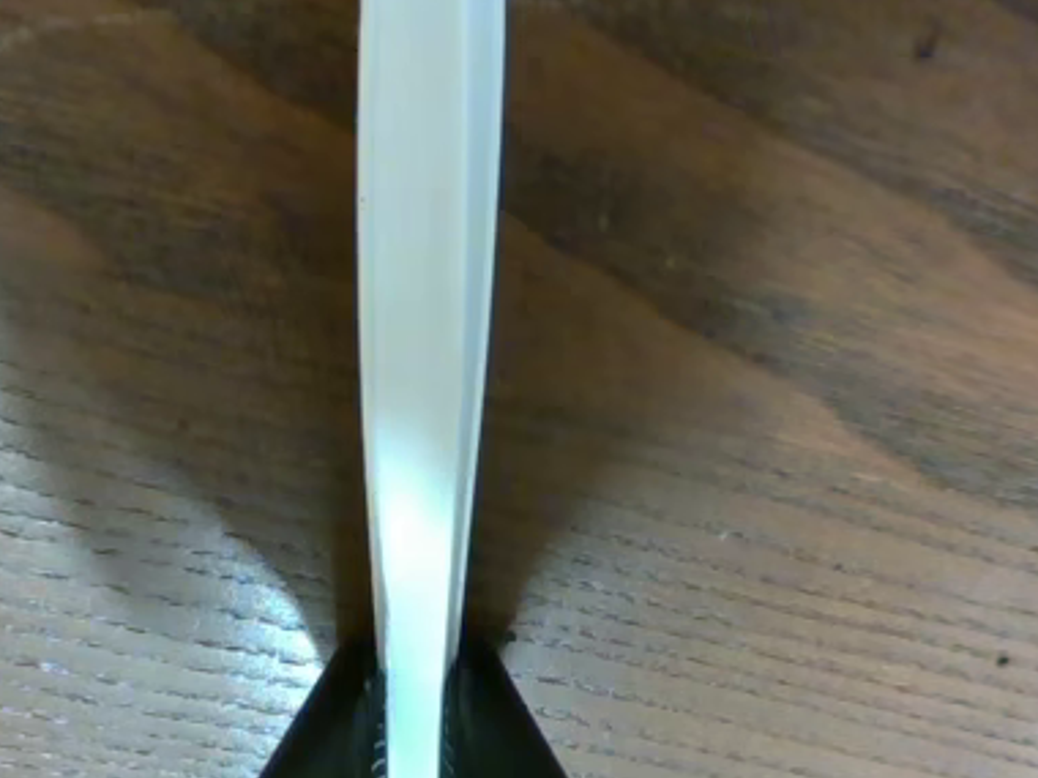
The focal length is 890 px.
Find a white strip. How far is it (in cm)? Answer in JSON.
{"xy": [435, 102], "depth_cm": 6.5}
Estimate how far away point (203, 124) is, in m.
0.066
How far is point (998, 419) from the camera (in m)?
0.083
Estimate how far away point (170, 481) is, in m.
0.083
